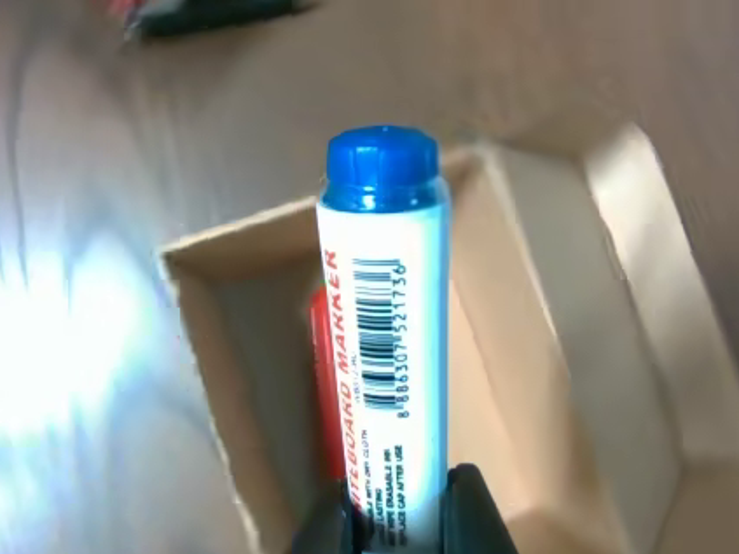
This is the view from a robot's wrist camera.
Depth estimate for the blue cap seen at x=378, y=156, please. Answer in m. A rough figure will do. It's 0.06 m away.
